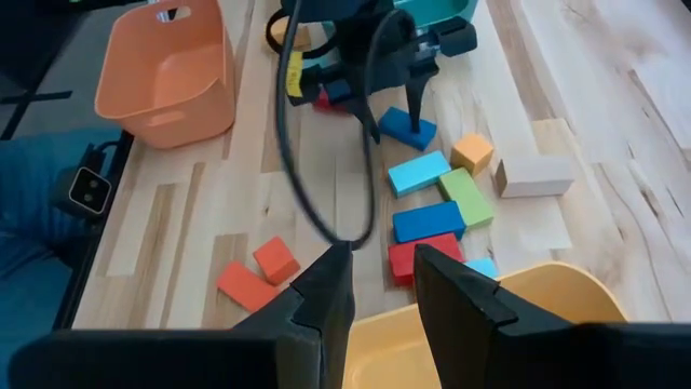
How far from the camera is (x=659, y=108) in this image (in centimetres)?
37.0

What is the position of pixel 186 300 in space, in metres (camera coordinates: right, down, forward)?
(-0.163, 0.103, 0.343)

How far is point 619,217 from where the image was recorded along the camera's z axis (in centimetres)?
32.1

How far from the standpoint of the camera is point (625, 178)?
338 mm

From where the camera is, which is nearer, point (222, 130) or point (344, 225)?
point (344, 225)

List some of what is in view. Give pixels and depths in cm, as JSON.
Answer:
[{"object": "dark blue block", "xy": [408, 128], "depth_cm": 38.7}]

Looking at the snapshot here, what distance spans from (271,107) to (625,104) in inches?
16.21

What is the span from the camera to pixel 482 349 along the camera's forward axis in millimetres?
61

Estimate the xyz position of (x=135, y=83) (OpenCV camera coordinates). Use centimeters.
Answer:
(-28.1, -14.7, 45.1)

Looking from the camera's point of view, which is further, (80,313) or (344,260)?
(80,313)

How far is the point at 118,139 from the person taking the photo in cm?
45.2

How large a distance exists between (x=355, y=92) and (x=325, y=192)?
0.360 feet

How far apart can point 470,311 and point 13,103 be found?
7.871 feet

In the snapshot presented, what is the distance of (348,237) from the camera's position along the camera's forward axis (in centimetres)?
35.1

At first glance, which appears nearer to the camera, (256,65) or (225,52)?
(225,52)

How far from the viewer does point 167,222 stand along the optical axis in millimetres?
391

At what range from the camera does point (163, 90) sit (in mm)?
486

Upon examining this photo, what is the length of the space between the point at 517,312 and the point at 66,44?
2554 millimetres
